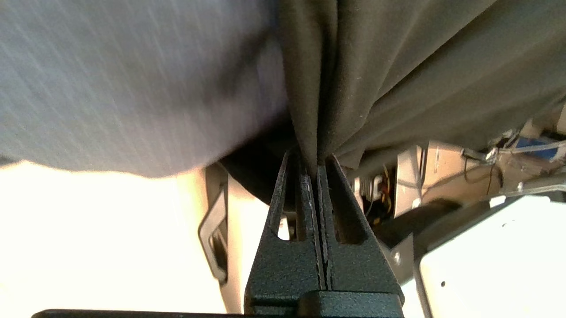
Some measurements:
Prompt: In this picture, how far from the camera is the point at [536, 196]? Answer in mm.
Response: 312 millimetres.

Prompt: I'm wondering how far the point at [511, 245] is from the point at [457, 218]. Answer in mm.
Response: 58 millimetres.

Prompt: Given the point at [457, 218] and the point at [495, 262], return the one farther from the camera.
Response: The point at [457, 218].

